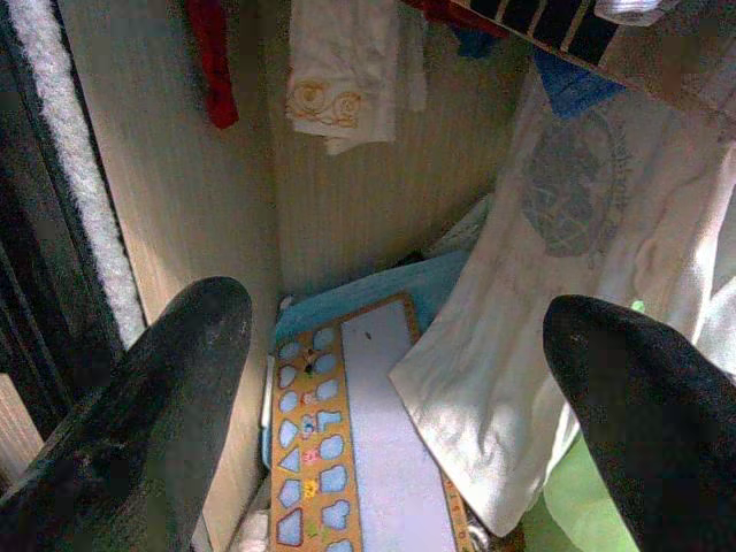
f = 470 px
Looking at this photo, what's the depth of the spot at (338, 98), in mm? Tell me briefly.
Maybe 398mm.
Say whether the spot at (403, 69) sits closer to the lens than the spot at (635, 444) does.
No
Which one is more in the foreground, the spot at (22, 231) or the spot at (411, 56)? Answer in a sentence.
The spot at (22, 231) is the nearer one.
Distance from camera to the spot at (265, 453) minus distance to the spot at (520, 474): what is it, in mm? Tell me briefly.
172mm more distance.
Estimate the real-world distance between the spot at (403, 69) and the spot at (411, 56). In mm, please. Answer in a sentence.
My estimate is 16mm.
